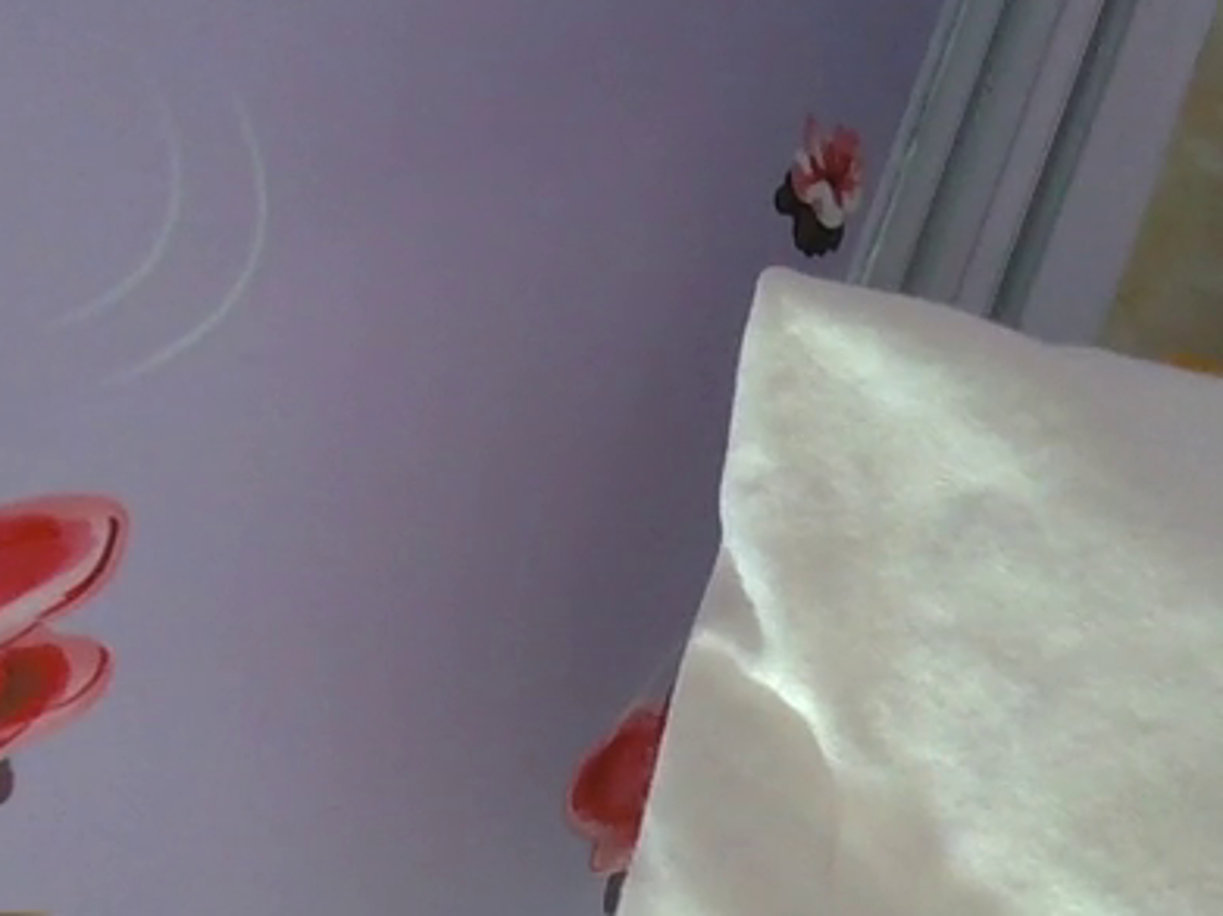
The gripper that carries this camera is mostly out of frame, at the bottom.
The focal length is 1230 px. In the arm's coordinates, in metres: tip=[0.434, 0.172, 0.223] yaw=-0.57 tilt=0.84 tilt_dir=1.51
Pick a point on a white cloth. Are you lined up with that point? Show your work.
White cloth: at (1108, 676)
Where the gripper would land if lowered vertically: (1018, 838)
Gap right in the picture ≈ 0.015 m
Gap up in the picture ≈ 0.024 m
Picture right, in the arm's axes = (cos(yaw), sin(yaw)) = (cos(-0.57), sin(-0.57)) = (0.842, -0.540)
Picture up, in the arm's axes = (-sin(yaw), cos(yaw)) = (0.540, 0.842)
Move = gap right × picture right + gap up × picture up = 0.015 × (0.842, -0.540) + 0.024 × (0.540, 0.842) = (0.026, 0.012) m
New position = tip + move = (0.434, 0.172) + (0.026, 0.012) = (0.460, 0.184) m
Length of the move = √(0.026² + 0.012²) = 0.029 m
Lined up (within 0.02 m)? 0.029 ≥ 0.02, so no
